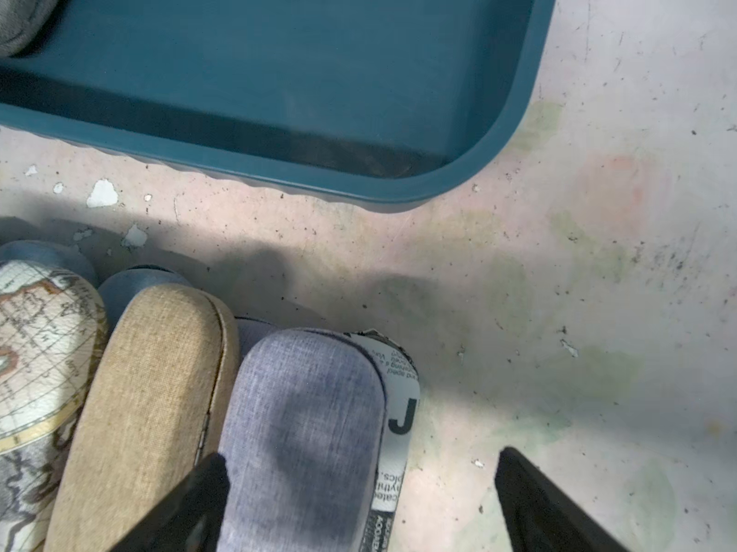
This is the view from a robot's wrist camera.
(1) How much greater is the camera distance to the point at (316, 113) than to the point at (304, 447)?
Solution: The extra depth of the point at (316, 113) over the point at (304, 447) is 3.2 inches.
